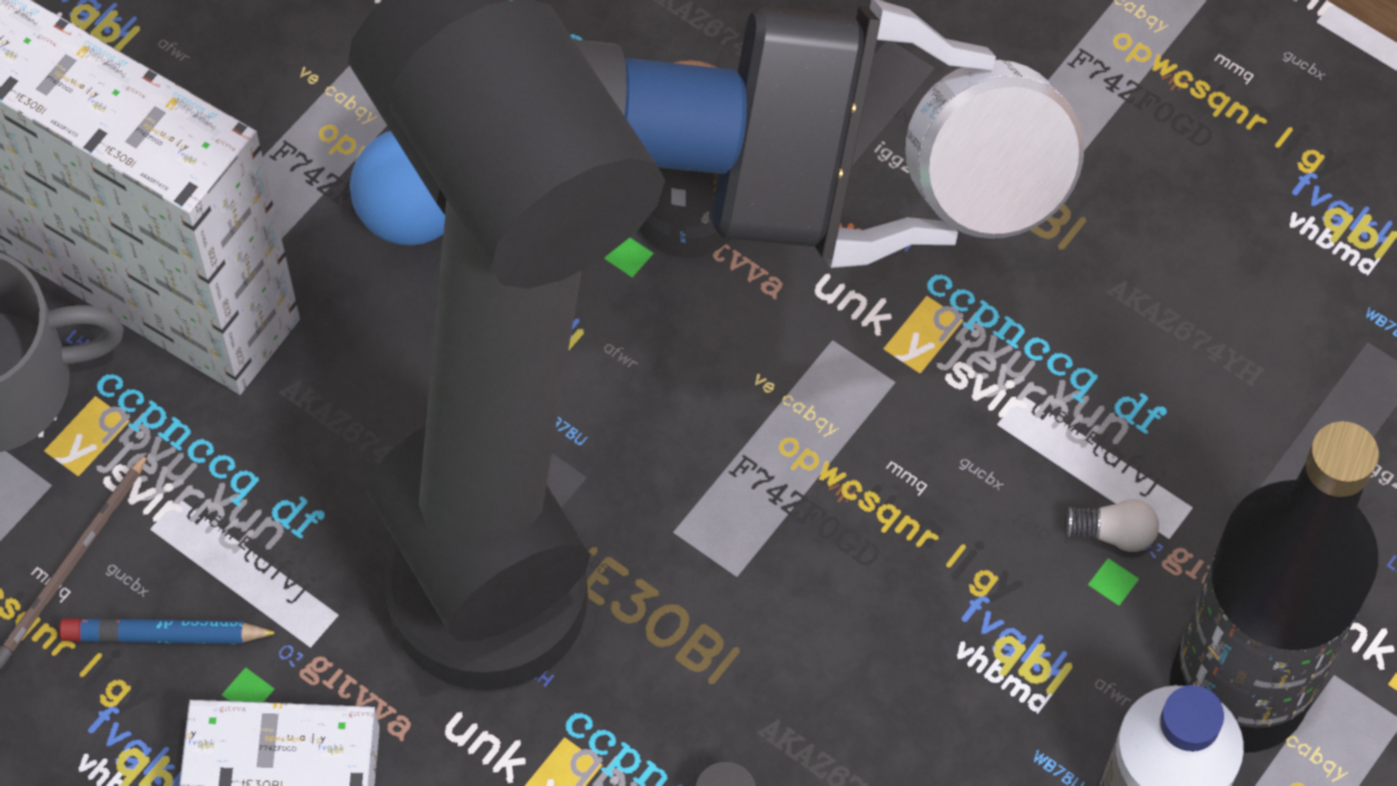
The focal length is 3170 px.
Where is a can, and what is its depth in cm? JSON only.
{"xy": [994, 150], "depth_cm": 156.8}
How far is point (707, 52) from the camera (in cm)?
188.9
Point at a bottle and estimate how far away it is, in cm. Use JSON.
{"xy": [1175, 741], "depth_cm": 155.8}
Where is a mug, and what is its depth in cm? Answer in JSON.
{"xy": [39, 353], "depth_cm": 172.2}
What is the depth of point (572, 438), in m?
1.777
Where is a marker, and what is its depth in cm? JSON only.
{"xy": [159, 630], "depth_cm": 171.2}
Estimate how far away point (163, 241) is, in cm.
165.6
